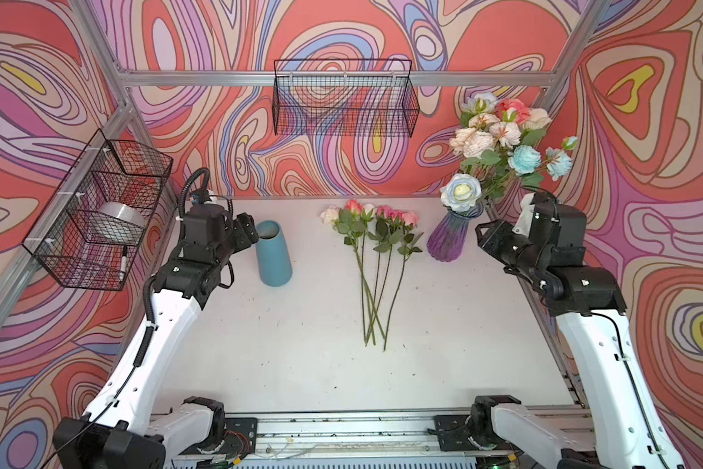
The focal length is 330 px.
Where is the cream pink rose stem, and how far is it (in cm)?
(538, 118), 82.7 cm
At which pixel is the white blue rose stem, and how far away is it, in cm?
(483, 103), 82.5 cm
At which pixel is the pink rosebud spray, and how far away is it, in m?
(513, 109), 0.773 m
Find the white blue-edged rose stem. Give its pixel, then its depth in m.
(462, 191), 0.722 m
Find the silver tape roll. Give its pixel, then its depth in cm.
(117, 220), 70.4 cm
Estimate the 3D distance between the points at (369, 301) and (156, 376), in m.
0.639
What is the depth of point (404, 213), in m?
1.131
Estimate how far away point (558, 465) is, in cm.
45.1
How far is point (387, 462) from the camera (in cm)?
71.9
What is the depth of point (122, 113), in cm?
92.6
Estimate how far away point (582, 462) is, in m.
0.435
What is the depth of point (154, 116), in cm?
101.4
